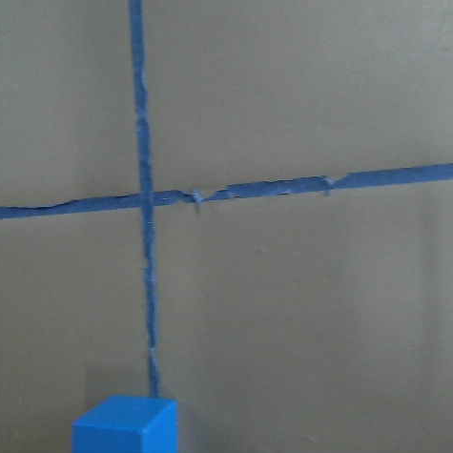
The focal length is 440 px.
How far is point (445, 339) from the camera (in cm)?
27.0
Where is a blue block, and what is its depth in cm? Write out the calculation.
Location: (128, 426)
Edge pixels: (72, 426), (175, 426)
Span in pixels = 175 - 72 = 103 px
Real span ≈ 6.7 cm
Distance = focal length · real span / span in pixels = 440 · 6.7 / 103 = 28.6 cm
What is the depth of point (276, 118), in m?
0.294
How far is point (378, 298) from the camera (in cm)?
27.8
